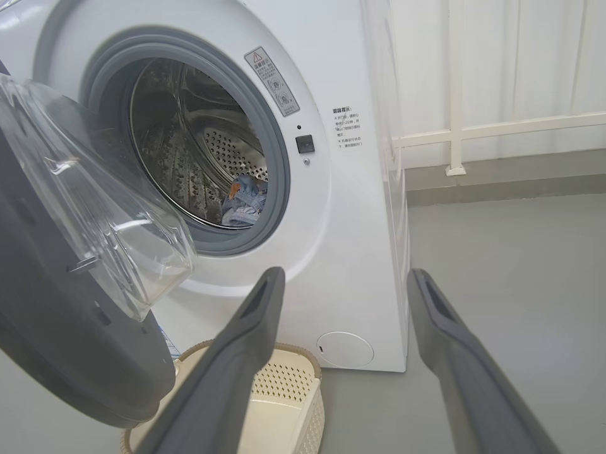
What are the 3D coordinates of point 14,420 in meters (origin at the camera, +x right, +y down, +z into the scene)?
(-0.671, 0.450, 0.715)

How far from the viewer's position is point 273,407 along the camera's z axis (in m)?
0.586

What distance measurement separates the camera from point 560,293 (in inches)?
24.67

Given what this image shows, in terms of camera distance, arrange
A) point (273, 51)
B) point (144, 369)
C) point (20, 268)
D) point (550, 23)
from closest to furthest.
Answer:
point (20, 268) → point (144, 369) → point (273, 51) → point (550, 23)

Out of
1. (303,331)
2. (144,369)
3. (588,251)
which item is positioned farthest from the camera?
(588,251)

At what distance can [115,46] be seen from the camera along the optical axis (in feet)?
1.397

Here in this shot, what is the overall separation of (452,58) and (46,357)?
1270mm

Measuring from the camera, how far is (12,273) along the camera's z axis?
0.607 ft

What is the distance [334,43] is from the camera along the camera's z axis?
0.330 meters

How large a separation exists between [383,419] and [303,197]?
0.401m

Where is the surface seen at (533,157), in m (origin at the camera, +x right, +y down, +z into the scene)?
(0.897, -0.275, 1.141)

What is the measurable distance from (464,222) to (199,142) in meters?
0.836

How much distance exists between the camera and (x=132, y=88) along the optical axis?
52.9 centimetres

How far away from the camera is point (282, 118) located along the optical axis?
0.402 m

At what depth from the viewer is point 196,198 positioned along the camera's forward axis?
0.794 m

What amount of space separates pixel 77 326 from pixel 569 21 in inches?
55.23

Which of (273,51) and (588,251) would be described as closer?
(273,51)

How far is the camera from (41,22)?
1.400 feet

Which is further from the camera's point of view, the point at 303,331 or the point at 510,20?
the point at 510,20

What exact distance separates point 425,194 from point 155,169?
2.896 feet

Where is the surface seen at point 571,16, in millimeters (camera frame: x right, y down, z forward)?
(834, -664, 901)

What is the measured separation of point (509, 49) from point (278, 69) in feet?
3.417

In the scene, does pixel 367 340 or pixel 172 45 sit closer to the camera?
pixel 172 45
